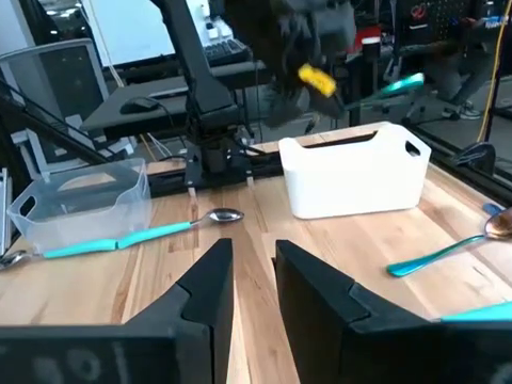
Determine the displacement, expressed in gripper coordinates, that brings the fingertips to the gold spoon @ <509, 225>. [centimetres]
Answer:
31.5 right / 11.9 down / 25.9 forward
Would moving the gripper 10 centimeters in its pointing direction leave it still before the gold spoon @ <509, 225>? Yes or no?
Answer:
yes
